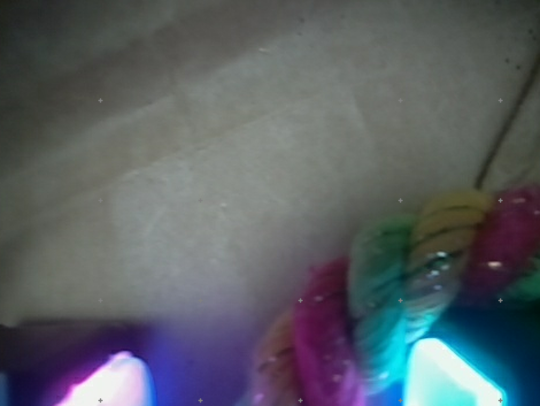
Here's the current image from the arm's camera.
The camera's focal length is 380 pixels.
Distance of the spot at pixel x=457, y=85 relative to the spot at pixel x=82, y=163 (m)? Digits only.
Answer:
0.070
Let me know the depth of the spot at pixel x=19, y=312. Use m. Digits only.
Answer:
0.068
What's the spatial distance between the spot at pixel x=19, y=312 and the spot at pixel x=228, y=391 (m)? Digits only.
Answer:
0.043
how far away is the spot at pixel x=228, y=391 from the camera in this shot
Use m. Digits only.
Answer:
0.066
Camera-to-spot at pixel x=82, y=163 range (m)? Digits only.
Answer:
0.070
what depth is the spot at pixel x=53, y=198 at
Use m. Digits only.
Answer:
0.070
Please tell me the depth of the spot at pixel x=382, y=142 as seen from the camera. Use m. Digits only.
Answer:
0.068
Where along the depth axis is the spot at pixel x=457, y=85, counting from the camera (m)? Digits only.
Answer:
0.068
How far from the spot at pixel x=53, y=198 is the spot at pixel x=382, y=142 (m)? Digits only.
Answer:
0.062
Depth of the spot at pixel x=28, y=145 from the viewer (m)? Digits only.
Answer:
0.069
